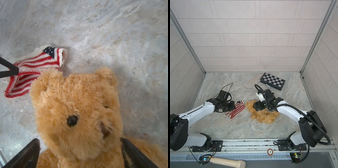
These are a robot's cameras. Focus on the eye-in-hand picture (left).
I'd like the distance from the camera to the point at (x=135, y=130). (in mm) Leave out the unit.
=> 157
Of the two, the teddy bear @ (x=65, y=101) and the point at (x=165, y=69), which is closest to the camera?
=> teddy bear @ (x=65, y=101)
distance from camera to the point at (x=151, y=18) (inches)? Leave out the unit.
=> 7.3
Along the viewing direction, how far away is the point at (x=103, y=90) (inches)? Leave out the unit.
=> 4.9
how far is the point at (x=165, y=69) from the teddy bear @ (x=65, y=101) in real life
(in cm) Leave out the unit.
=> 16.7
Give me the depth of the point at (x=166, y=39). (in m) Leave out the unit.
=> 0.170
